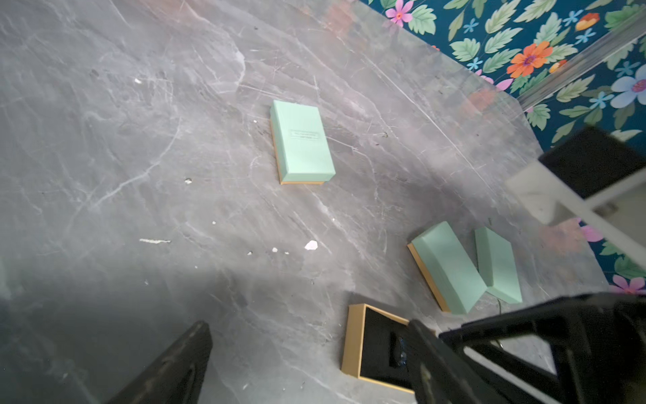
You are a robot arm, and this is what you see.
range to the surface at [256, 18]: 12.1 inches
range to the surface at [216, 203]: 7.5 inches
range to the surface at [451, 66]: 21.2 inches
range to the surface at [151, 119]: 7.7 inches
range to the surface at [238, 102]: 9.5 inches
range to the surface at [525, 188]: 5.0 inches
